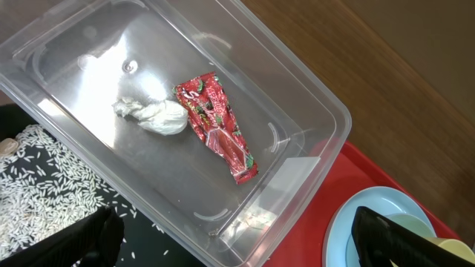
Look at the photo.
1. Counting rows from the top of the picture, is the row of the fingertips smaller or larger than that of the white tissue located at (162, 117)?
larger
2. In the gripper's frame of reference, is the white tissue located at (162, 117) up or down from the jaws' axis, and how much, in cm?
2.0 cm down
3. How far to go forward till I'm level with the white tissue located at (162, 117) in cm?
15.6 cm
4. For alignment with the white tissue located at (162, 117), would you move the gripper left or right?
left
